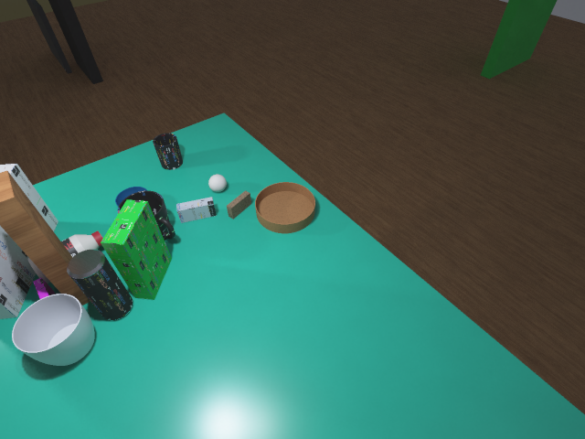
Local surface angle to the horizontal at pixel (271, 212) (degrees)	0
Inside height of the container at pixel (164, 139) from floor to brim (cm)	6
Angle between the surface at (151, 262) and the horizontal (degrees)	90
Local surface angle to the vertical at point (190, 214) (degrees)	0
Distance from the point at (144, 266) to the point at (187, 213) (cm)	18
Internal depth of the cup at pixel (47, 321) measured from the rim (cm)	7
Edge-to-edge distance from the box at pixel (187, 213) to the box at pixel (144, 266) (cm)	9
